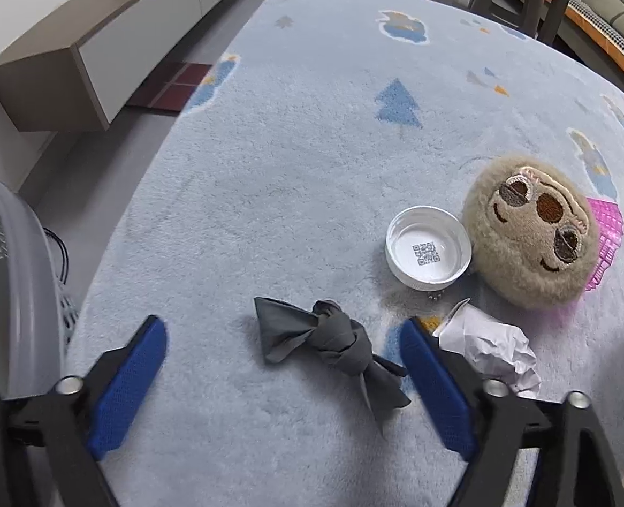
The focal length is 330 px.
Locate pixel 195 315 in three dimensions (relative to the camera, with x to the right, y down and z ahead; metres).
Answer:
(-0.048, 0.026, 0.129)

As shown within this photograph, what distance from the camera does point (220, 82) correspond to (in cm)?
20.2

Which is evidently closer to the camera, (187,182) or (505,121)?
(187,182)

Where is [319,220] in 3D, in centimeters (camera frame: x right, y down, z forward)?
(0.3, -1.5, 15.6)

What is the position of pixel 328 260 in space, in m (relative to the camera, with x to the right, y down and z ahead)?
(0.008, 0.003, 0.146)

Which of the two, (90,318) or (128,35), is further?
(128,35)

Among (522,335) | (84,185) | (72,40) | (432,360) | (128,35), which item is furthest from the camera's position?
(84,185)

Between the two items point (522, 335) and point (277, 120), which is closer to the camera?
point (522, 335)

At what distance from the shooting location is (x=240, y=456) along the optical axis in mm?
105

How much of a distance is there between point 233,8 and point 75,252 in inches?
51.59

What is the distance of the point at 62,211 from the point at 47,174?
144mm

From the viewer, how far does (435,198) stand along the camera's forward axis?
0.169m

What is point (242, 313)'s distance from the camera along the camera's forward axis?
0.433 ft

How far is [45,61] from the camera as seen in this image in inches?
14.08

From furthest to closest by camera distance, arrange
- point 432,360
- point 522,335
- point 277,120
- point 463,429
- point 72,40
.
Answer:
point 72,40 → point 277,120 → point 522,335 → point 432,360 → point 463,429

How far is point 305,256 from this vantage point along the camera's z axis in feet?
0.480

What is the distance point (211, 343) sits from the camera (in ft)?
0.409

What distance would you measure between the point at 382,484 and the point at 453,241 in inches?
4.39

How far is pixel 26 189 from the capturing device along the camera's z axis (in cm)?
58.7

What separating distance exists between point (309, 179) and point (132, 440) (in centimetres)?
14.8

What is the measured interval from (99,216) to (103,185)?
0.306 feet

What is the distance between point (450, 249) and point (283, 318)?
0.276 ft

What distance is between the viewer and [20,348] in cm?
9.1
